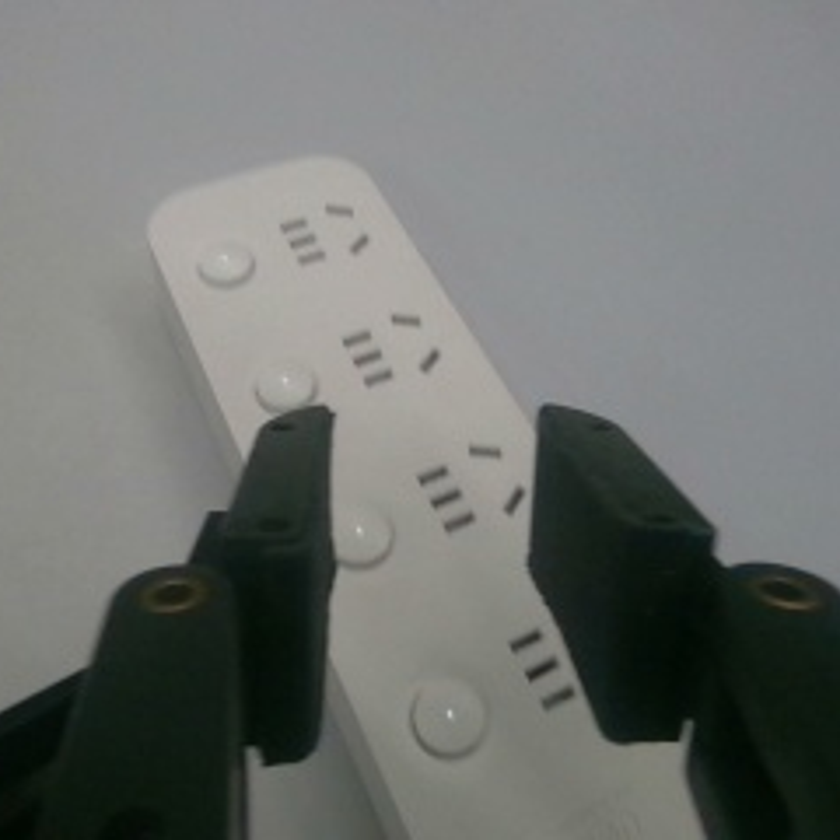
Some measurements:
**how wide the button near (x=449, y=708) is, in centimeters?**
Around 1.4 cm across.

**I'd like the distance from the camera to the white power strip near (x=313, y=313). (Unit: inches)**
Close to 7.7 in.

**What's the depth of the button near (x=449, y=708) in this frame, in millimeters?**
149 mm from the camera.

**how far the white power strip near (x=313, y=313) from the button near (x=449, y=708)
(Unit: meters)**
Around 0.100 m, point to point.

